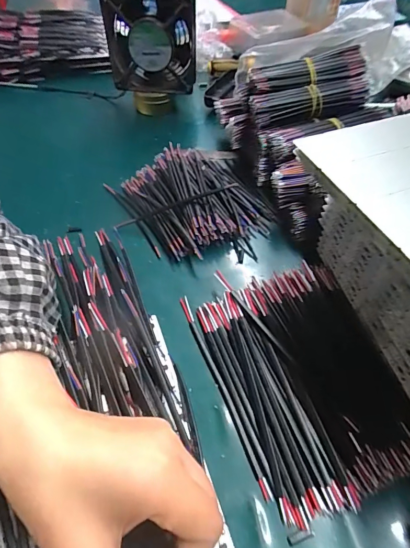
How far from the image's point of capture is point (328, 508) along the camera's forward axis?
0.749ft

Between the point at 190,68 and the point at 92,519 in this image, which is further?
the point at 190,68

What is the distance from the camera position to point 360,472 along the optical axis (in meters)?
0.231

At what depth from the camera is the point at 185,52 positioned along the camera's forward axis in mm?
491

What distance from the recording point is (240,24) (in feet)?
2.172

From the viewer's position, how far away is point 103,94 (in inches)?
22.93

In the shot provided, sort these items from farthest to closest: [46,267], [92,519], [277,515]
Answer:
1. [46,267]
2. [277,515]
3. [92,519]

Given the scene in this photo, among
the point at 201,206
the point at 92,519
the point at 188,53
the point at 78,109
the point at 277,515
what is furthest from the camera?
the point at 78,109

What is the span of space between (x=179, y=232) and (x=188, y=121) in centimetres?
27.6

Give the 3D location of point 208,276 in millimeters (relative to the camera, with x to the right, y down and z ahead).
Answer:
(4, 2, 372)

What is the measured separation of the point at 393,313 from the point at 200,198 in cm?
21.5

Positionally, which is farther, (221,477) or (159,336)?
(159,336)

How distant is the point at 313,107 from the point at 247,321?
0.876ft

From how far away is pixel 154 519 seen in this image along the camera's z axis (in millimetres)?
164

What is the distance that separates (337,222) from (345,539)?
237 mm

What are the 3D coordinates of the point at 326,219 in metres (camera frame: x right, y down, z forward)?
(0.117, -0.053, 0.338)

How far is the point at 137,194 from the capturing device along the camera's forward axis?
0.419 meters

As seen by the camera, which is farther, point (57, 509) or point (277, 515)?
point (277, 515)

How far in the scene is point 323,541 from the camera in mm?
221

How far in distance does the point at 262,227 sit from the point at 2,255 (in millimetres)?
259

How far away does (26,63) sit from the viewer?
60.5 cm

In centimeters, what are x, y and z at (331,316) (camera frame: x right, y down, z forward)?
(11.4, 3.8, 31.4)

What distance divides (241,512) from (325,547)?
0.177 ft
